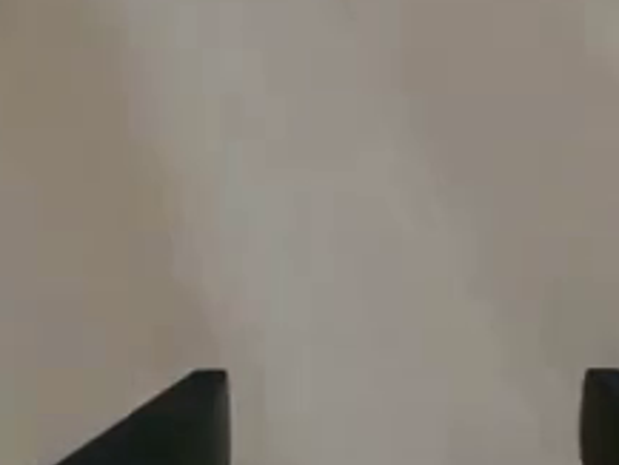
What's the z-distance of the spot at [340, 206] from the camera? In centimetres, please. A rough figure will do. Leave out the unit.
18
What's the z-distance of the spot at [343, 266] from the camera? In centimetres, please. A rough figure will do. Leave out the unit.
17
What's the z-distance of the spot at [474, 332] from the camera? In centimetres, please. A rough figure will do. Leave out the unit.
16
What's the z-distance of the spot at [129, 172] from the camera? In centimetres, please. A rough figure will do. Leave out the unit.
19
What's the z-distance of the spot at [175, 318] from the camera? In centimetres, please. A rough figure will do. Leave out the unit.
17
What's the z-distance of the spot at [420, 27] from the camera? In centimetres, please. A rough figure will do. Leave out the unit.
20
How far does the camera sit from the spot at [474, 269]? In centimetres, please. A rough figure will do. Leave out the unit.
17
